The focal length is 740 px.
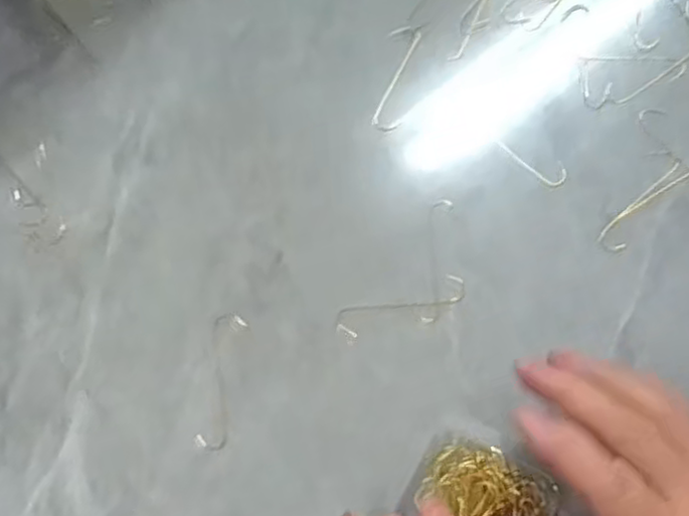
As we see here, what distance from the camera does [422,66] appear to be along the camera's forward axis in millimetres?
398

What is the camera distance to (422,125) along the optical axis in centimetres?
38.6

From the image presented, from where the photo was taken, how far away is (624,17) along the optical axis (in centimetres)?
39.5

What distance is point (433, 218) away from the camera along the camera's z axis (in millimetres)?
367

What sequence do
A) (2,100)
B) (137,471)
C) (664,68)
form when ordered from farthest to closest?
(2,100) > (664,68) > (137,471)

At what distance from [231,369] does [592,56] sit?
9.73 inches

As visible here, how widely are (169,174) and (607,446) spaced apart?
25.2 cm

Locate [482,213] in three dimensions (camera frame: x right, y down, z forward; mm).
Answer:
(70, -22, 364)

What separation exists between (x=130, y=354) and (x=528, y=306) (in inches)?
7.37

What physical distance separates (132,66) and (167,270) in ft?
0.39

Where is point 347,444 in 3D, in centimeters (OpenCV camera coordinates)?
(0.3, 8.4, 33.1)

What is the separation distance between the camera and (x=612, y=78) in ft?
1.25

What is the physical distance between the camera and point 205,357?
0.35 m

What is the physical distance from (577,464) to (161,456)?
7.32 inches

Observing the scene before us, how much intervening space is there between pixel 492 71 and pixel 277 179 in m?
0.13

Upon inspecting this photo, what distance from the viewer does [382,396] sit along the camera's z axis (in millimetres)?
336

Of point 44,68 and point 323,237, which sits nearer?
point 323,237

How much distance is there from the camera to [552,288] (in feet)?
1.13

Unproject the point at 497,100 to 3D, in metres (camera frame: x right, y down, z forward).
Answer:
(0.082, -0.082, 0.385)

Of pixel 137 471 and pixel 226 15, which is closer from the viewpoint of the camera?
pixel 137 471

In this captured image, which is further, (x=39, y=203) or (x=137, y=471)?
(x=39, y=203)

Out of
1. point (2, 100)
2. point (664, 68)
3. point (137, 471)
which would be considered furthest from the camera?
point (2, 100)

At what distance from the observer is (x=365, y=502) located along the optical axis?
32.0 cm
